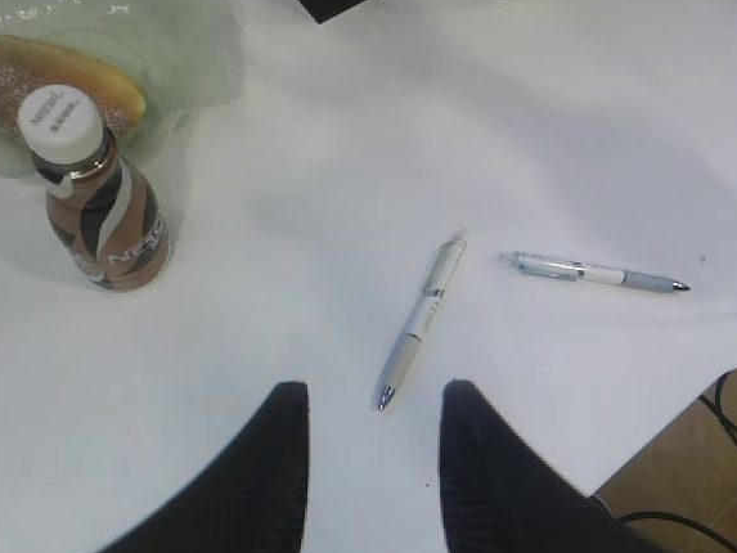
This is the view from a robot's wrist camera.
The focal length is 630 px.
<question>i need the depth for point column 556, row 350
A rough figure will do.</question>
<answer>46 centimetres</answer>
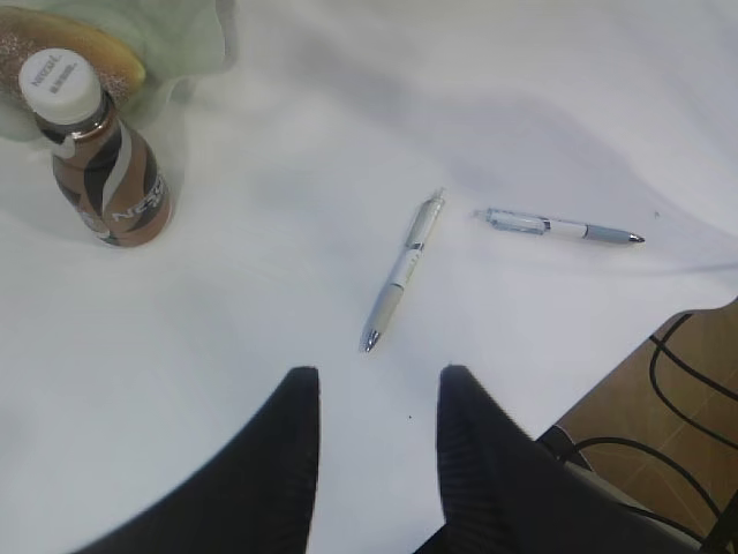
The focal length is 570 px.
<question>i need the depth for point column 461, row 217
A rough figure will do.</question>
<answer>47 centimetres</answer>
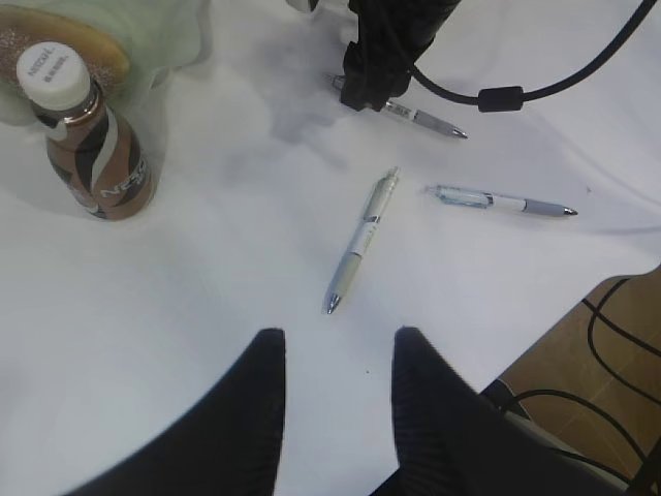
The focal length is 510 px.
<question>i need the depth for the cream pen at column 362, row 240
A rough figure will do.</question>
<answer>43 centimetres</answer>
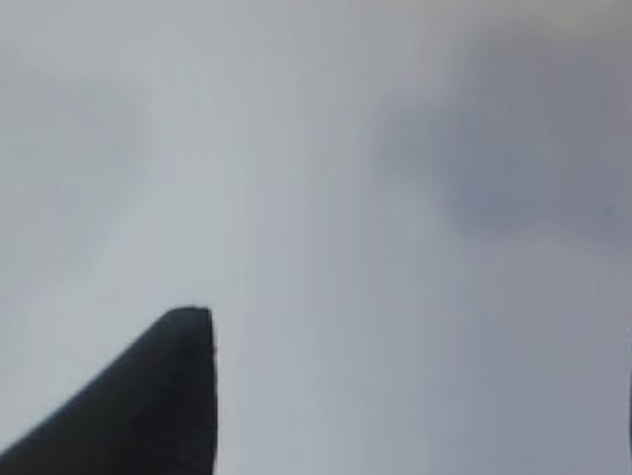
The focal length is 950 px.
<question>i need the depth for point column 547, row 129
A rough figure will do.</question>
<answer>31 centimetres</answer>
